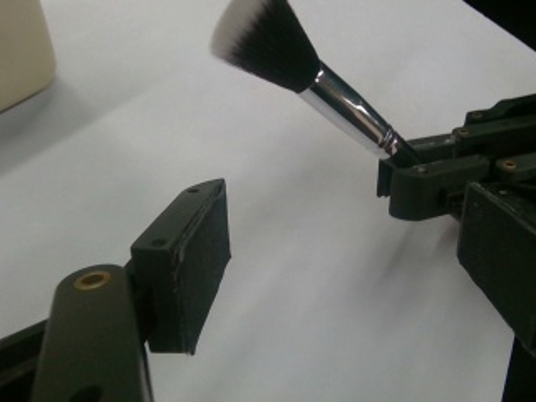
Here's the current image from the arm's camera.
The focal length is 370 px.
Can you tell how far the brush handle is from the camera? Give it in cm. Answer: 12.0 centimetres.
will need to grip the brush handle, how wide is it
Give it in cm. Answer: 1.2 centimetres.
